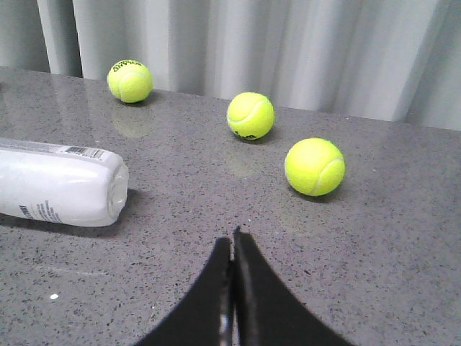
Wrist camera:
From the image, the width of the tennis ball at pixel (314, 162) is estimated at 64 mm.
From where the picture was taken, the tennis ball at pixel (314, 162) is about 384 mm away.
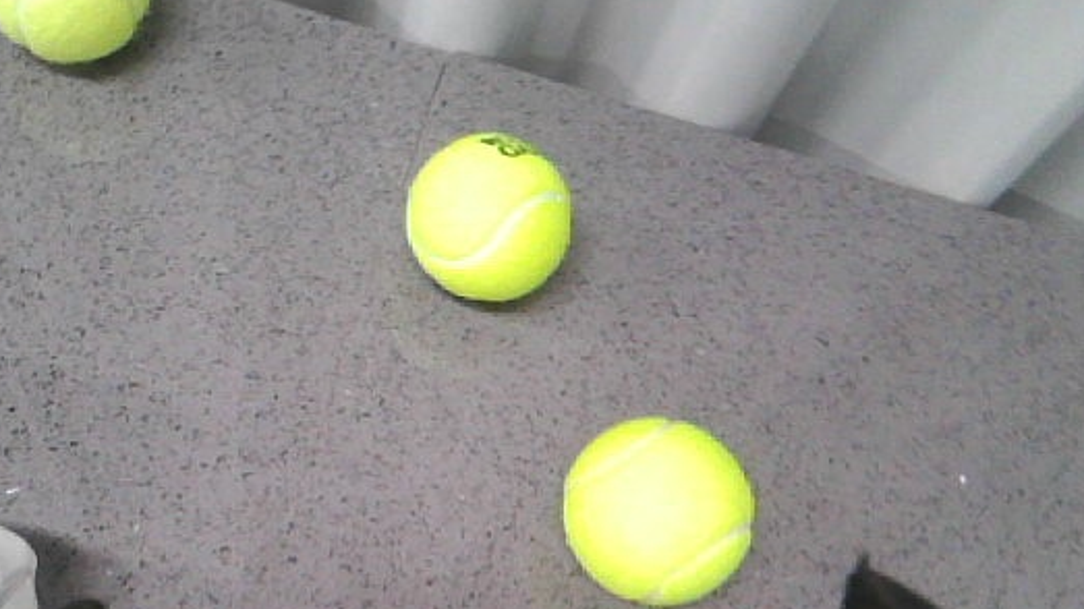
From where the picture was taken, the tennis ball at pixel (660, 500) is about 341 mm away.
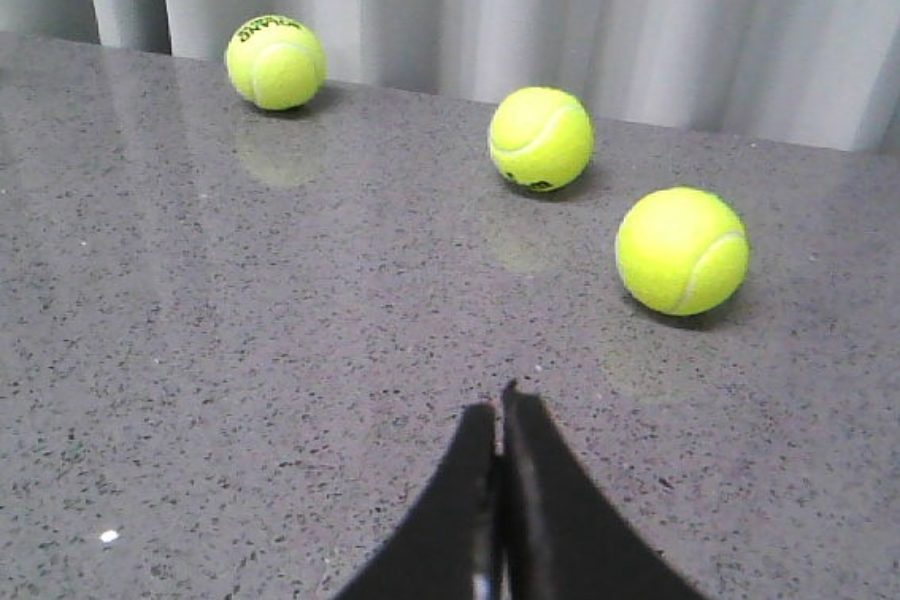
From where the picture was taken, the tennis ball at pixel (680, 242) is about 384 mm away.
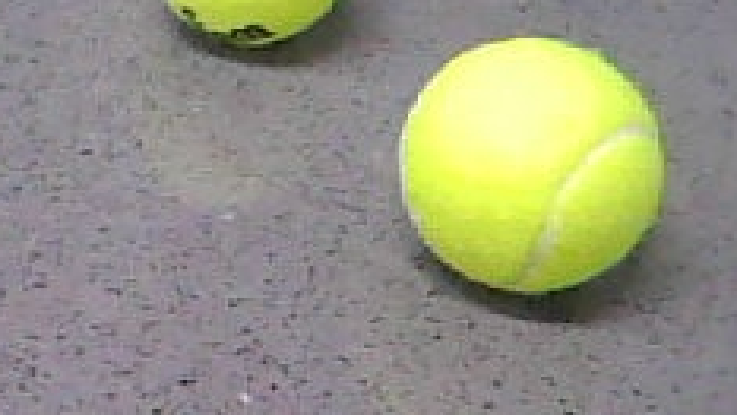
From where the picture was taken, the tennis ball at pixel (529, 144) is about 384 mm away.
